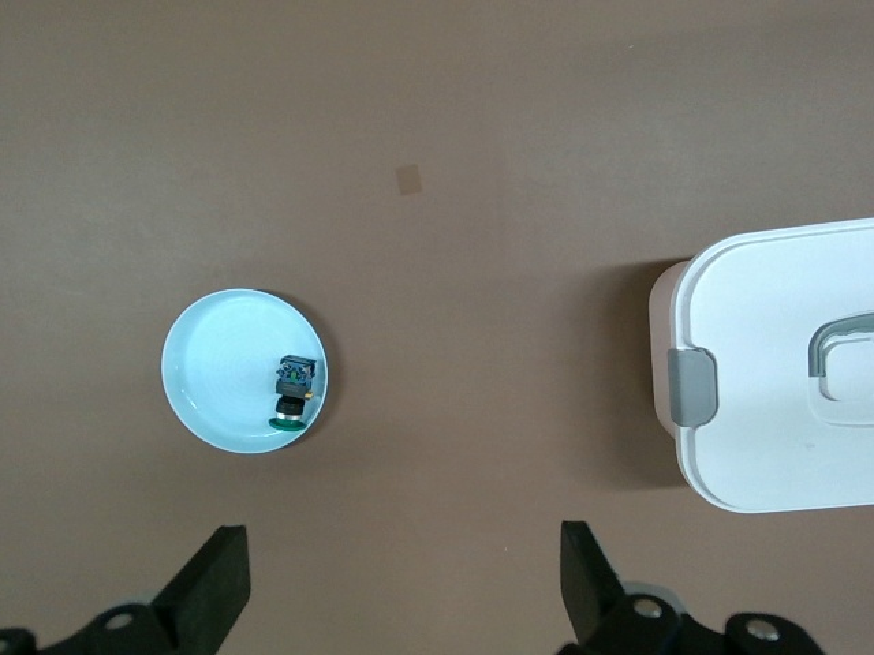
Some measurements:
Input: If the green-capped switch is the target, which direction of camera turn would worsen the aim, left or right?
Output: Right.
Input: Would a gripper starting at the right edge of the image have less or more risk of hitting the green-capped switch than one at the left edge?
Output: Less.
